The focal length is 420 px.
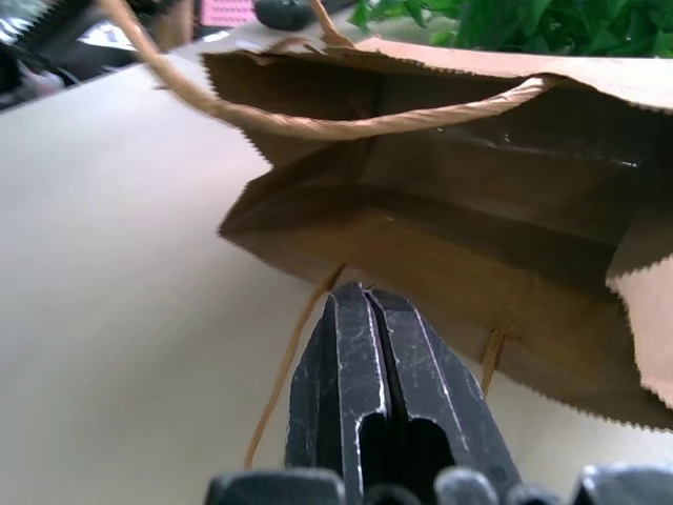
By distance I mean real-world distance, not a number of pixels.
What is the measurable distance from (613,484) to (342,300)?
4.7 cm

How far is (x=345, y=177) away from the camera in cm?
24.5

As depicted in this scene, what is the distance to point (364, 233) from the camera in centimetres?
21.8

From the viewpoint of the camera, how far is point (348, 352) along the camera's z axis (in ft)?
0.216

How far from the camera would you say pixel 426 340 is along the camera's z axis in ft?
0.230

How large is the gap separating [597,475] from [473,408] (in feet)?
0.054

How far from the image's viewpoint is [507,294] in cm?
17.7

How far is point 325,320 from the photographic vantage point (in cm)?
7.6

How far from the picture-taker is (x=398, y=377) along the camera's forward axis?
0.207 feet

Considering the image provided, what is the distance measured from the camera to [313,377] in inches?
2.56

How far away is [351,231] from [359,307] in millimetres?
145

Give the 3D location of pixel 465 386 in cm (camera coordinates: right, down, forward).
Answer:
(2.0, 2.0, 6.3)

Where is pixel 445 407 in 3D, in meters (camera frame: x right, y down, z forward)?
(0.016, 0.022, 0.059)

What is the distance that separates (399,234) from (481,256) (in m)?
0.047

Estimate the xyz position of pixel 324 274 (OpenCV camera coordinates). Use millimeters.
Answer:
(-3, 9, 185)

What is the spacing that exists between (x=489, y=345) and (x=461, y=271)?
3.6 cm

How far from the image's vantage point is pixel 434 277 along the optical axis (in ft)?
0.591
